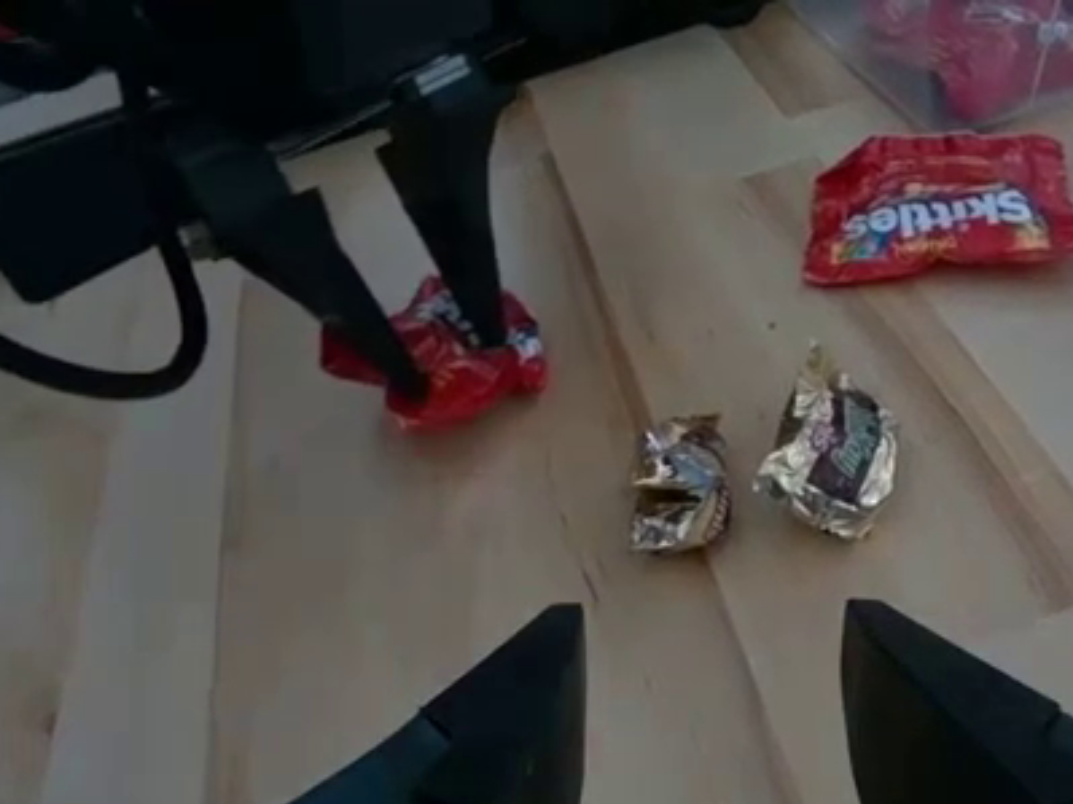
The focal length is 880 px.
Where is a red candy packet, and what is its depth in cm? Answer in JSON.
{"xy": [934, 200], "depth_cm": 28.2}
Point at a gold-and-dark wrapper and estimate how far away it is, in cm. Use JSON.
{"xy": [826, 471], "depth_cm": 21.7}
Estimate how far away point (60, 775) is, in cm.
22.8
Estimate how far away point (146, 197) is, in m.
0.206
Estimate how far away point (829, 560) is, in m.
0.221
